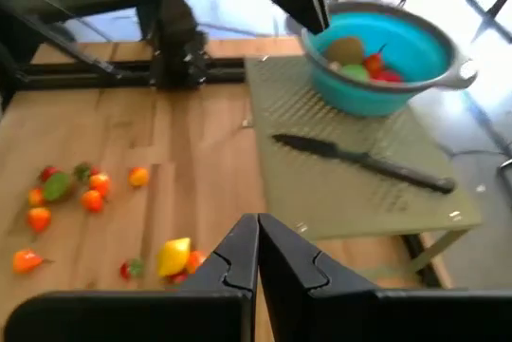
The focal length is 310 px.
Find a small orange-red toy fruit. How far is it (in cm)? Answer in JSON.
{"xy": [39, 214], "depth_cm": 46.6}
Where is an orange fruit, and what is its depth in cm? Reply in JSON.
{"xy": [91, 199], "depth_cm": 48.4}
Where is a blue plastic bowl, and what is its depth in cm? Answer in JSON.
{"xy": [420, 53], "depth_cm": 42.6}
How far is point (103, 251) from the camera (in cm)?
46.0
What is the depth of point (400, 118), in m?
0.415
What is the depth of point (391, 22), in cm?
44.6
